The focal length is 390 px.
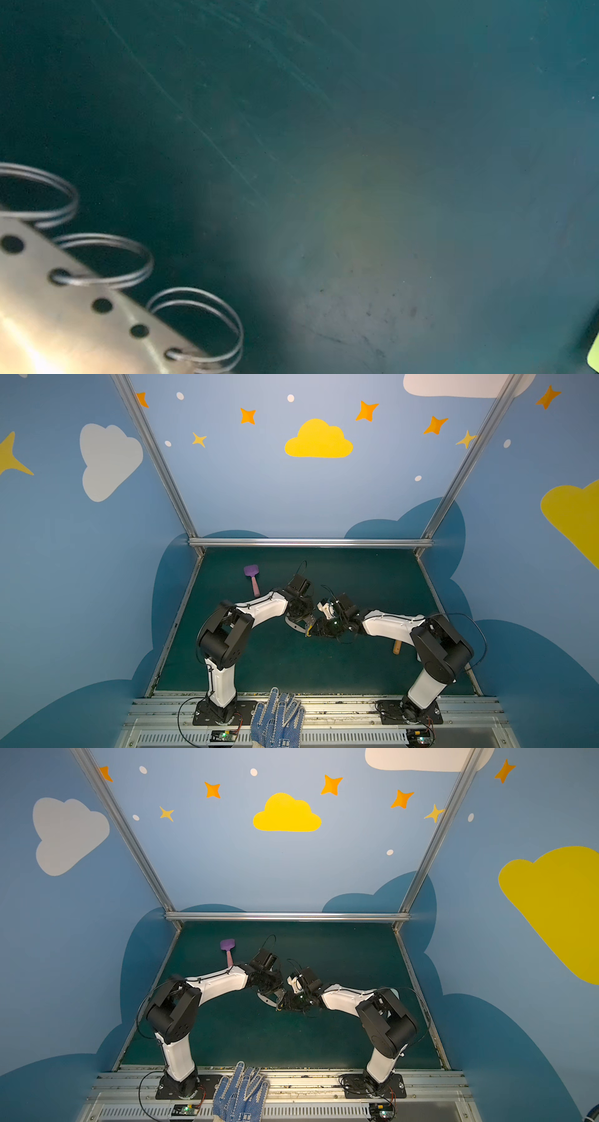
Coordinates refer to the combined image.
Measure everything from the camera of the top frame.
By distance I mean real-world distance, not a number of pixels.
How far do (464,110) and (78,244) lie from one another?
0.492 ft

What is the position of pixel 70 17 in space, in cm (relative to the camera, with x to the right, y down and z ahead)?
(-5.1, -3.5, 8.3)

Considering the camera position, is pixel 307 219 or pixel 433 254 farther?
pixel 433 254

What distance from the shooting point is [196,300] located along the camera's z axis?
0.123 m

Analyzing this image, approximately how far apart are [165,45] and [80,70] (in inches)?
0.81

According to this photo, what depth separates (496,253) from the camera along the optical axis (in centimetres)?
21.8

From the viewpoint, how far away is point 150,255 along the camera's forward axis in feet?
0.359

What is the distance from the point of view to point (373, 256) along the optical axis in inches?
6.43

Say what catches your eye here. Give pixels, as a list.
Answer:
- keyring (71,207)

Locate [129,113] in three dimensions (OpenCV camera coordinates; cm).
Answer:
(-4.3, -1.7, 9.5)

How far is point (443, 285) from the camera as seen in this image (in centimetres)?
19.7

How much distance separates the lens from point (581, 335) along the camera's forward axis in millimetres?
334

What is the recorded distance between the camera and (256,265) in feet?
0.433

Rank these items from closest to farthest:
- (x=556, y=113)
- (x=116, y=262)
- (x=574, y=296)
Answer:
1. (x=116, y=262)
2. (x=556, y=113)
3. (x=574, y=296)

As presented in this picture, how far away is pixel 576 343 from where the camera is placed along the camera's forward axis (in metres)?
0.332

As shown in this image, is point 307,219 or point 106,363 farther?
point 307,219

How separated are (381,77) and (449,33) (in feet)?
0.116

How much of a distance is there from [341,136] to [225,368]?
0.279 feet
